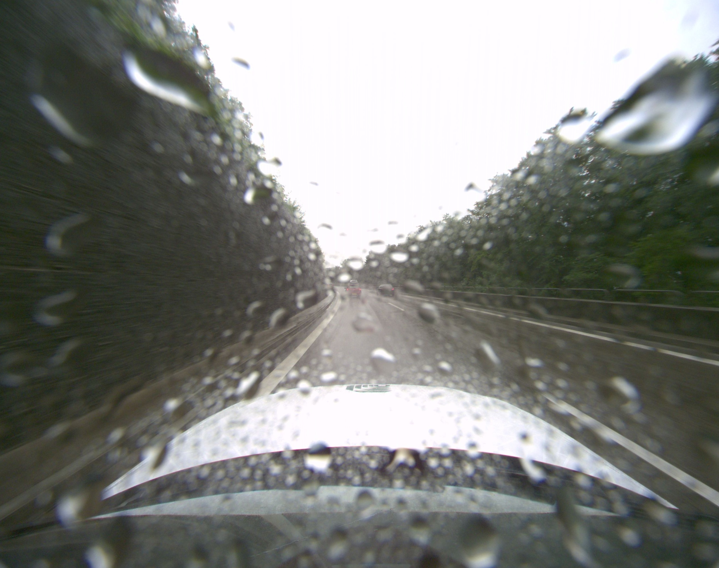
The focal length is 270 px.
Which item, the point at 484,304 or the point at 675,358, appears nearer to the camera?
the point at 675,358

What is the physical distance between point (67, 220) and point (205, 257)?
271 centimetres

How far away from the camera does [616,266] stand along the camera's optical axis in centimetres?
1776

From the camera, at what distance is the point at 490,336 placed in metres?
7.65

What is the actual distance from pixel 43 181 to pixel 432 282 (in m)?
53.7

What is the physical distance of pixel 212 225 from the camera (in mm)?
6674

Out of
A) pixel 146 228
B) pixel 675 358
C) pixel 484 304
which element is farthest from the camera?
pixel 484 304

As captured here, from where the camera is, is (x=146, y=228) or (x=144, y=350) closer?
(x=144, y=350)

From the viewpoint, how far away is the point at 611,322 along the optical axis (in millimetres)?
8714

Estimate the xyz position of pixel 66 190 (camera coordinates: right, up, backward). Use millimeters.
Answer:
(-3689, 1116, -3329)

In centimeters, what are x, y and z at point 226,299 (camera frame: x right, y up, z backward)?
(-330, -39, -642)

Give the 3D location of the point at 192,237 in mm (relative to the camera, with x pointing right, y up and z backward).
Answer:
(-3689, 942, -5765)

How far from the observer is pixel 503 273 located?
2898cm

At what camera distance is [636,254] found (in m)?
13.7

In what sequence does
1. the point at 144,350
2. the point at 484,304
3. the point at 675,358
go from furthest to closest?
the point at 484,304, the point at 675,358, the point at 144,350

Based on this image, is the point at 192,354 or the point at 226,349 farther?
the point at 226,349

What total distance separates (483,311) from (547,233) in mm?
15586

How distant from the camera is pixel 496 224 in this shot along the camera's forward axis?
1353 inches

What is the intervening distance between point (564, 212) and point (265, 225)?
27.4 meters

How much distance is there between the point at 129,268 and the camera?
13.1 ft

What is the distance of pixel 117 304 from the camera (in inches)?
141

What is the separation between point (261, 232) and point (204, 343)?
20.2 ft

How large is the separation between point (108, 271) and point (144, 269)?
1.97 feet
